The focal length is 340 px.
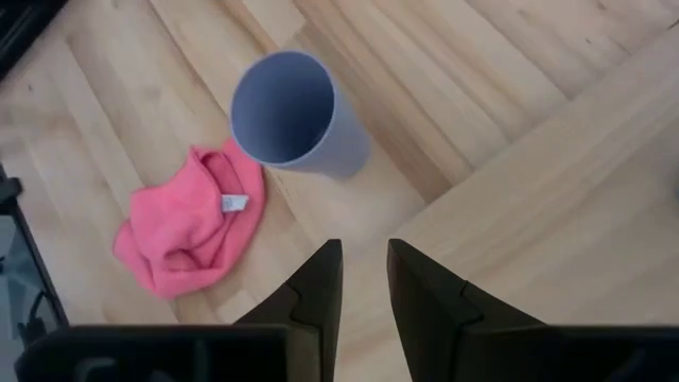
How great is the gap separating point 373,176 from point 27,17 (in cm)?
56.2

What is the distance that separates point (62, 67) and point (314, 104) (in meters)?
0.434

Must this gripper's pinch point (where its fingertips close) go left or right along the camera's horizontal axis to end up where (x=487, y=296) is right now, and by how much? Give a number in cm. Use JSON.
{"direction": "right", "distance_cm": 2.0}

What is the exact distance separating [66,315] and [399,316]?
20.38 inches

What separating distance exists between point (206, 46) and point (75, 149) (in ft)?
0.774

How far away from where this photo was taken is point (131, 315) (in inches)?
15.89

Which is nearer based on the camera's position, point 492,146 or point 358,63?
point 492,146

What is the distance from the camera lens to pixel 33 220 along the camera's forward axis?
1.559 ft

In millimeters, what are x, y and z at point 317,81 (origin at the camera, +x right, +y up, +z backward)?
(-14, 82, -248)

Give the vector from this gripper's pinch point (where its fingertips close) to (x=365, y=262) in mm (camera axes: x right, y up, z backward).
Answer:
(12, -37, -169)

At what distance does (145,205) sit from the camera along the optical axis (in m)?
0.381

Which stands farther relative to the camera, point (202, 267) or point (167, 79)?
point (167, 79)

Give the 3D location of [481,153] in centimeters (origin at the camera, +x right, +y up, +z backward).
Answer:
(12.6, 3.6, -30.0)

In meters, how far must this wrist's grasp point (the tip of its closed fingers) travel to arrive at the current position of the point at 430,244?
0.168

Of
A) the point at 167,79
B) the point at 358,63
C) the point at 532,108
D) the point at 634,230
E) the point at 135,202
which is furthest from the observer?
the point at 167,79

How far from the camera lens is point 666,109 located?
226 mm

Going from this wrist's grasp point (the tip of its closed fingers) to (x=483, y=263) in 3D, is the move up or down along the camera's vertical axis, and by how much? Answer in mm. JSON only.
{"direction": "down", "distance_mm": 33}

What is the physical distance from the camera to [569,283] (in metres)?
0.233

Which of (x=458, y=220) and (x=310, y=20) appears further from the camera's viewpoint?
(x=310, y=20)

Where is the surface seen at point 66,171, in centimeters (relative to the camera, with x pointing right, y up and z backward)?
(-37.0, 3.1, -46.2)

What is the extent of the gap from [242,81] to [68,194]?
15.14 inches

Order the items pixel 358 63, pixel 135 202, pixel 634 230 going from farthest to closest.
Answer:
1. pixel 135 202
2. pixel 358 63
3. pixel 634 230

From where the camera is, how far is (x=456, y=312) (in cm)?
6.3

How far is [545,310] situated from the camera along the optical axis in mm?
236

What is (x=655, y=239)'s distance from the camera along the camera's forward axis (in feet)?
0.723

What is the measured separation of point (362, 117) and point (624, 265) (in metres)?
0.234

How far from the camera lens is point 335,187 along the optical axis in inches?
13.31
